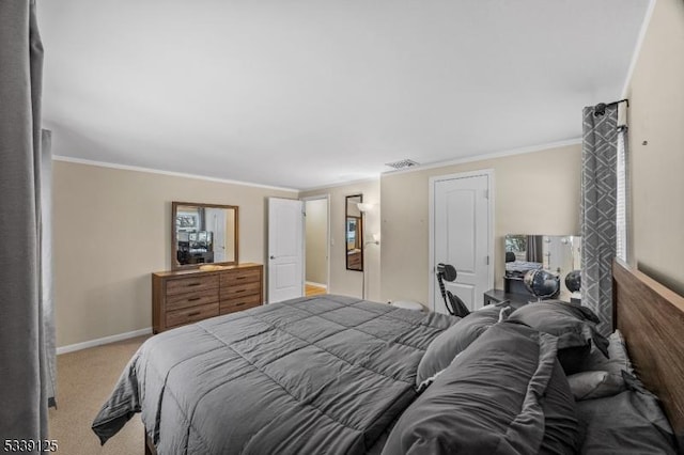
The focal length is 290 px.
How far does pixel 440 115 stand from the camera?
7.54 ft

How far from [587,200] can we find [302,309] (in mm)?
2252

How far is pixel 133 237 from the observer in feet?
12.9

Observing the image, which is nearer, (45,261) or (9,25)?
(9,25)

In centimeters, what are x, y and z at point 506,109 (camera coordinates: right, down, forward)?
(125, -90, 219)

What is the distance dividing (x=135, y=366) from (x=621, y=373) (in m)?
2.47

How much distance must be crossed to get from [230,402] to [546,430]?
1094mm

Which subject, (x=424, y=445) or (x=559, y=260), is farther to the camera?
(x=559, y=260)

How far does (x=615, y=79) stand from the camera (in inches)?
68.6

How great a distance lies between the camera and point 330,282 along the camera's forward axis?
5.56 meters

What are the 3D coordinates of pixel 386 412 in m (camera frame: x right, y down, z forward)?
(0.16, 0.68, 1.06)

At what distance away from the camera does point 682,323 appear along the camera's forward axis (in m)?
0.69

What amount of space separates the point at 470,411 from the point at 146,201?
15.1 feet

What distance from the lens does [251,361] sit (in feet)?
4.99

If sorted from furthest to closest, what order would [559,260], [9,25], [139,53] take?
[559,260], [139,53], [9,25]

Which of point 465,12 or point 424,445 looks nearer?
point 424,445

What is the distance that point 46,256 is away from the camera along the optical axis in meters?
2.30

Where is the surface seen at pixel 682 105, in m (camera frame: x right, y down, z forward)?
(1.09, -0.39, 0.92)

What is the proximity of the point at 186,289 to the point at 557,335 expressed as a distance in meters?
4.21

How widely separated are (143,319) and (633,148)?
17.3 feet

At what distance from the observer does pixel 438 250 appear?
3867mm

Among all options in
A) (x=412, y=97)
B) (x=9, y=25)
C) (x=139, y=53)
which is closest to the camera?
(x=9, y=25)

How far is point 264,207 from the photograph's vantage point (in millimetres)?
5445
